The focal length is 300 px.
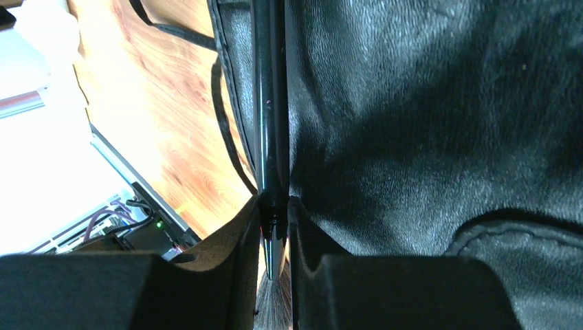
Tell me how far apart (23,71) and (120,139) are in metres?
0.158

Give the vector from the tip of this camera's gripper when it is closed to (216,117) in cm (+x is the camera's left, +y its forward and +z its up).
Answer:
(4.1, 4.2, 4.9)

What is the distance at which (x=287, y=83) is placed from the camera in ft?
0.408

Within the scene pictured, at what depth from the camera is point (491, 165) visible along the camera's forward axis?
8.5 centimetres

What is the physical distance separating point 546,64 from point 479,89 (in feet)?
0.046

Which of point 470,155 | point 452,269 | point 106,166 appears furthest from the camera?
point 106,166

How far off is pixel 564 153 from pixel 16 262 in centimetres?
10.6

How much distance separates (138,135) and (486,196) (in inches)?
13.79

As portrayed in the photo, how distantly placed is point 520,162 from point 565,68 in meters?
0.026

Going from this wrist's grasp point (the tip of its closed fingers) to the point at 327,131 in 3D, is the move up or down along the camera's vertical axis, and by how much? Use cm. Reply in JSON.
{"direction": "up", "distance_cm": 3.3}

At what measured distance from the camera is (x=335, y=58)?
10.2 cm

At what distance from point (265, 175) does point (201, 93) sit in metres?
0.092

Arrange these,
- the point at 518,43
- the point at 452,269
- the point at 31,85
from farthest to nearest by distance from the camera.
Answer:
the point at 31,85 → the point at 518,43 → the point at 452,269

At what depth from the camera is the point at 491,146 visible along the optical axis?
83mm

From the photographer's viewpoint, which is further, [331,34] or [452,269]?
[331,34]

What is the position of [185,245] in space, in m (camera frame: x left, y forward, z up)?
(0.163, 0.464, -0.130)

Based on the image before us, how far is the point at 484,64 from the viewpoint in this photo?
0.240ft

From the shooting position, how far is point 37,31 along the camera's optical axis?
0.961 ft

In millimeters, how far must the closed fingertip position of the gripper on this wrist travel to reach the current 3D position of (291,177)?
17

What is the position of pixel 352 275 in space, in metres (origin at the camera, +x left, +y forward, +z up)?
(-0.007, 0.032, -0.012)

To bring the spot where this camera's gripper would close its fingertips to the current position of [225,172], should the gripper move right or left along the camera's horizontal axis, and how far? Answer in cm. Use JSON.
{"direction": "left", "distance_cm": 4.3}

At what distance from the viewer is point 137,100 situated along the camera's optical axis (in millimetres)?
279

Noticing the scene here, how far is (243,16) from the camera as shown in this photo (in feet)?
0.394

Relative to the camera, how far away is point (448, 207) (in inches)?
4.04

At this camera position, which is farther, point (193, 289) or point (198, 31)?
point (198, 31)

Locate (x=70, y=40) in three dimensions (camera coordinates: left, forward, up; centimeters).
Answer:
(22.1, 29.7, 12.4)

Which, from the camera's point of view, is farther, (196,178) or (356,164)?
(196,178)
